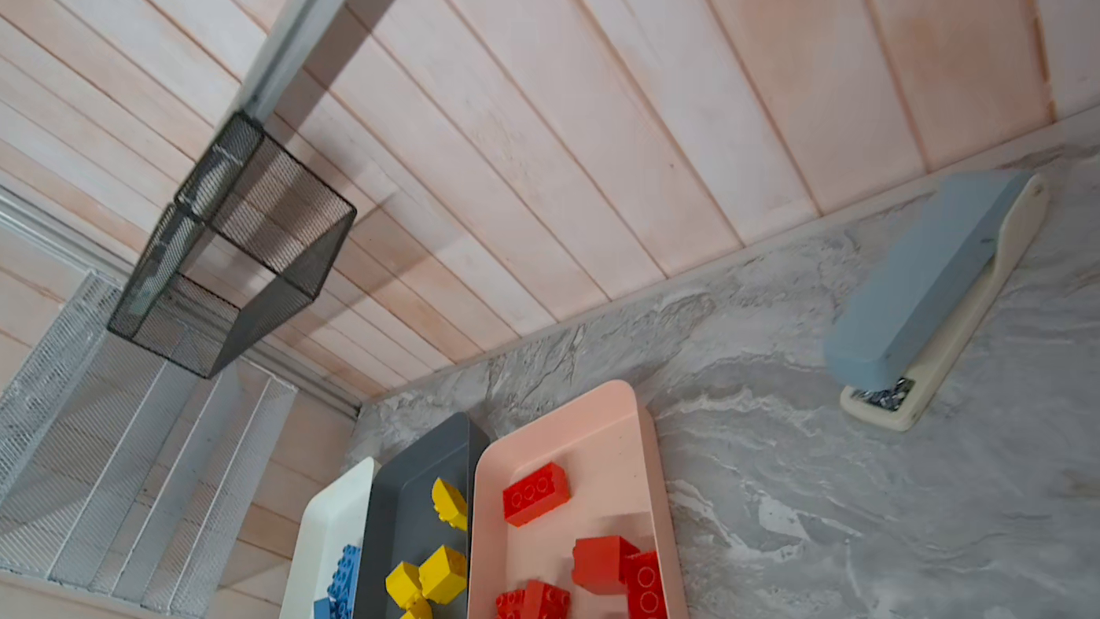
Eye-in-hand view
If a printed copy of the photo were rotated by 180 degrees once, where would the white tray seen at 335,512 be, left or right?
right

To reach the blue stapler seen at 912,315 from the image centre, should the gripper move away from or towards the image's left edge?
away from

